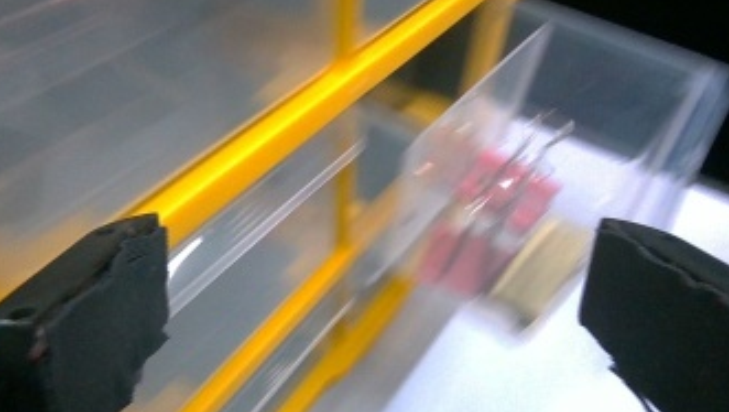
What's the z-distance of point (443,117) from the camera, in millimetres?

176

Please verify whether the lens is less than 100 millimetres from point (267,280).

no

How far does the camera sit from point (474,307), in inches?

7.9

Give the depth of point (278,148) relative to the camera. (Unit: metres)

0.141

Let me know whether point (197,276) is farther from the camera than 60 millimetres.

yes

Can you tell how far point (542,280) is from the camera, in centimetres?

17.6

